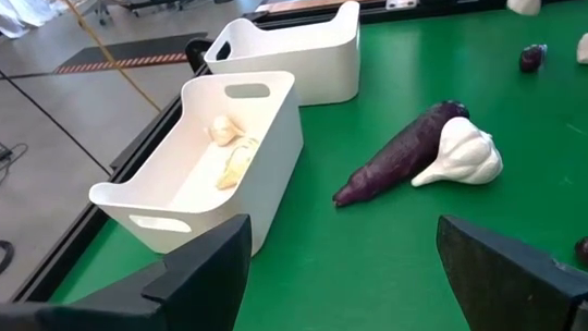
Prompt: hey which is further back, point 309,199 or point 308,142
Reply in plain English.
Response: Point 308,142 is farther.

Prompt: camera to point 175,32 distance pls
[cm] Reply in plain English.
Response: Depth: 351.2 centimeters.

Prompt: So how far away from us is point 530,272 in this picture in cm? Reply in plain English.
Response: Approximately 6.5 centimeters.

Prompt: In three-dimensional space, how far apart are point 309,199 and point 530,272 in cm? Reply in plain English.
Response: Looks like 29.0 centimeters.

Prompt: How far is point 308,142 to point 43,287 in cm? Reply in plain English.
Response: ~29.8 centimeters

